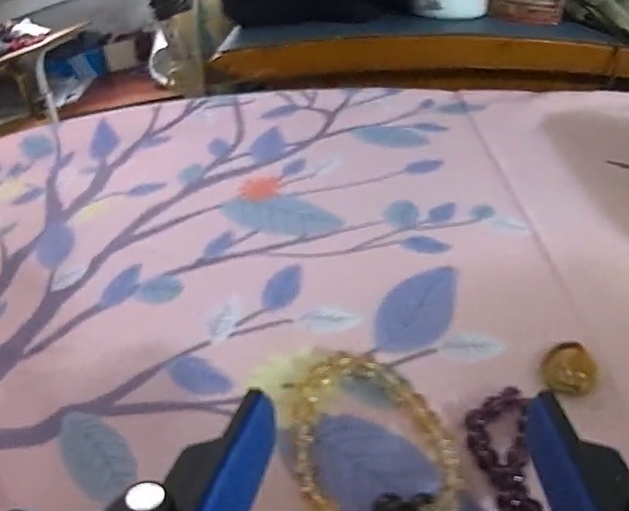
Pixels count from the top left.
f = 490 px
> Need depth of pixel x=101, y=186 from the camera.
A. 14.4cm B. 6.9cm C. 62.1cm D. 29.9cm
D.
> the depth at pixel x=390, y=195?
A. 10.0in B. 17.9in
A.
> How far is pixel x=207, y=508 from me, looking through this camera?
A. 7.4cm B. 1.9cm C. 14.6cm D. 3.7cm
A.
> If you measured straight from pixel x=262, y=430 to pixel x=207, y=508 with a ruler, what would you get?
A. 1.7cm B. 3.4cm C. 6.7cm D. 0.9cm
B.
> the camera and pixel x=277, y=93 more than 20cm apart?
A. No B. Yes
B.
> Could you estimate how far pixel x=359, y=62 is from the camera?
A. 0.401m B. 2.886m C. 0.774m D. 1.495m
A.
